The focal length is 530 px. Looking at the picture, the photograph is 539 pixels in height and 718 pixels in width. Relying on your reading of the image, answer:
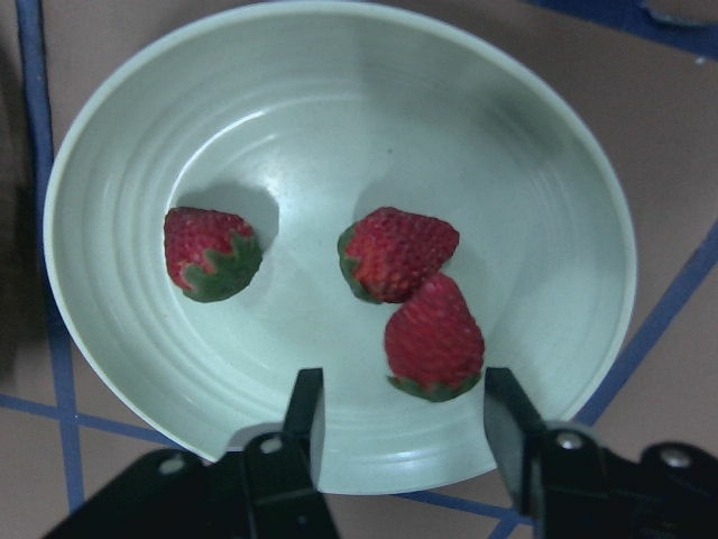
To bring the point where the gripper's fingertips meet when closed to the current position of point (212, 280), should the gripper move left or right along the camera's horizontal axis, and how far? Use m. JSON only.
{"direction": "left", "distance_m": 0.061}

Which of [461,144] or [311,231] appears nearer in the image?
[461,144]

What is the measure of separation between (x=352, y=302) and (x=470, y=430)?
7.5cm

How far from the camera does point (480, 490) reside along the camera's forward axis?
26.9 cm

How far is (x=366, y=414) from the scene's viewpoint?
0.229 metres

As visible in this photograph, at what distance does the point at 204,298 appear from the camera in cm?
17.2

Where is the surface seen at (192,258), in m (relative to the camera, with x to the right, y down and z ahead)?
(-0.056, -0.003, 0.166)

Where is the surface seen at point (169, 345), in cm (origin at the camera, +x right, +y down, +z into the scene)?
(-8.0, 3.1, 21.1)

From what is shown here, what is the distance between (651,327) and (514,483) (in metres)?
0.115

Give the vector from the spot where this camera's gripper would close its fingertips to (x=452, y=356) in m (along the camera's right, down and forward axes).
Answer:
(0.015, -0.010, 0.008)

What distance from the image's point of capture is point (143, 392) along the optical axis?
212mm

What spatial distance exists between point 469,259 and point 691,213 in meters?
0.076

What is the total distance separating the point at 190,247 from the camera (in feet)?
0.544

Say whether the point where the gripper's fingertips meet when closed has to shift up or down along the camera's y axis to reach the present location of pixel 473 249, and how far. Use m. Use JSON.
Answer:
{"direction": "up", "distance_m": 0.045}

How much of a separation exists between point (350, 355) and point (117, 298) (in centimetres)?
9.1

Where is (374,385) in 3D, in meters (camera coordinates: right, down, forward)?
(0.002, 0.050, 0.222)

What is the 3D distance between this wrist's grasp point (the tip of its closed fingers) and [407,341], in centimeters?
1.9

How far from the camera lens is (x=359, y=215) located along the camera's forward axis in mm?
181

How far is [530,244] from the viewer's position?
0.177 meters

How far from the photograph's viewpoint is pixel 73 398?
0.833 ft

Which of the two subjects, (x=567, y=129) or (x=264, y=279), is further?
(x=264, y=279)

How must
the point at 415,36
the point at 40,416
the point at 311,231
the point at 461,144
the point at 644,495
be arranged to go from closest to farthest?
the point at 644,495 → the point at 415,36 → the point at 461,144 → the point at 311,231 → the point at 40,416

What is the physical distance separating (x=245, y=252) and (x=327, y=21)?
0.076 meters

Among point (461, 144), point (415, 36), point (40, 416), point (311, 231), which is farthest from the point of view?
point (40, 416)

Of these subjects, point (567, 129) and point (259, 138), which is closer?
point (567, 129)

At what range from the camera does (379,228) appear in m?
0.167
